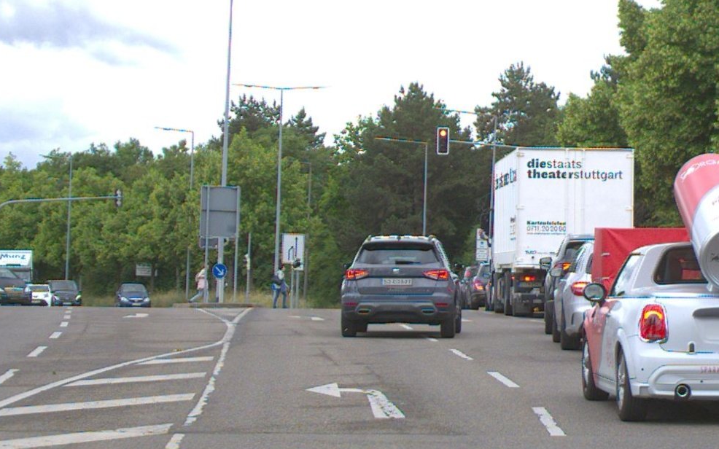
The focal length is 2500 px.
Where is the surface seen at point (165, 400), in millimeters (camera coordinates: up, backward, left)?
(-1454, -20799, 1604)

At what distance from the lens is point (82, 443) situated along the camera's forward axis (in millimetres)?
16896

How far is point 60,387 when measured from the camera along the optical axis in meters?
22.7

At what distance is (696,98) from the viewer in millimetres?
64673

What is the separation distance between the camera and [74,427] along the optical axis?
18130 millimetres

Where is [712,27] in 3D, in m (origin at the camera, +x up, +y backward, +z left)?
(4.95, -62.88, -8.93)

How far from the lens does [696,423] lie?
63.9ft

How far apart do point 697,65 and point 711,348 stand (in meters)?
44.3

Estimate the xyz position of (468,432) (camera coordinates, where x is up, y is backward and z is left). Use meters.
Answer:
(-1.50, -18.03, -0.79)

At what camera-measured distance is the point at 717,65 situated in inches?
2455

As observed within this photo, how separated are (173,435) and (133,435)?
11.6 inches

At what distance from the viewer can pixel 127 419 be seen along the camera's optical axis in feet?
62.5

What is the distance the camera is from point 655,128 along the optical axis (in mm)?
66393

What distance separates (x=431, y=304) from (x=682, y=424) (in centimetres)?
1753

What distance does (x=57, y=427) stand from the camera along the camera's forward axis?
18175 mm
